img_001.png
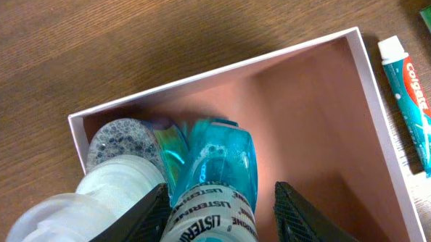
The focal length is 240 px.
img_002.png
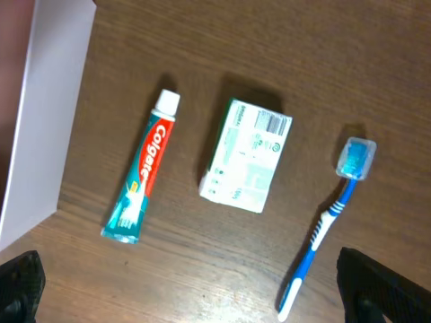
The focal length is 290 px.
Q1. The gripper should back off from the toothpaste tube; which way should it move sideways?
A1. right

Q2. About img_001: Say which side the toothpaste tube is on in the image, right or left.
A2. right

